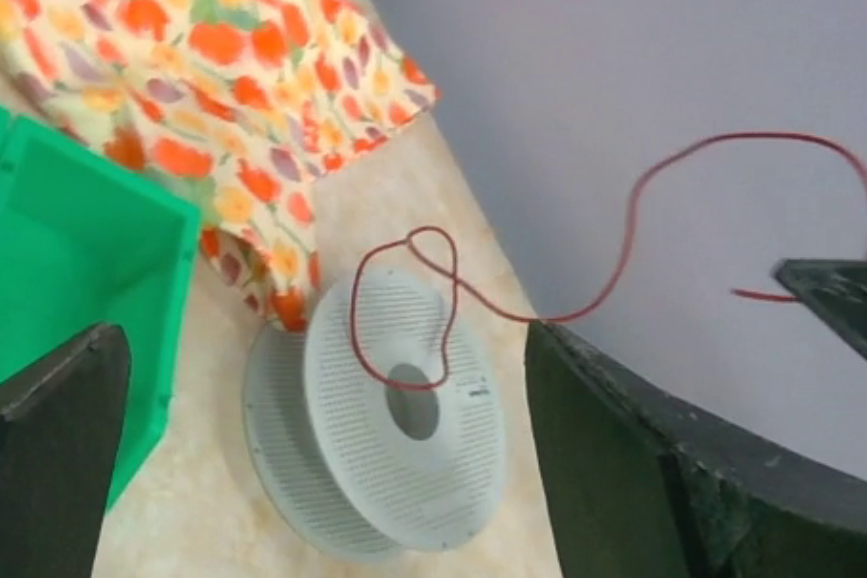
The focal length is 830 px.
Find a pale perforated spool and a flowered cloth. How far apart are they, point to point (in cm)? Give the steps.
Pale perforated spool: pixel (319, 514), depth ~ 56.5 cm
Flowered cloth: pixel (172, 37), depth ~ 61.0 cm
Gap in the image plane ~ 35.4 cm
Depth gap = 61.0 - 56.5 = 4.5 cm
Total distance = sqrt(gap in the image plane**2 + depth gap**2) = sqrt(35.4**2 + 4.5**2) = 35.7 cm
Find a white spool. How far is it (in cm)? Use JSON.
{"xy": [380, 466], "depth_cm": 53.0}
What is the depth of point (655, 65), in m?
0.798
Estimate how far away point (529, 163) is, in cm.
89.7
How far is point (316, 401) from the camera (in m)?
0.515
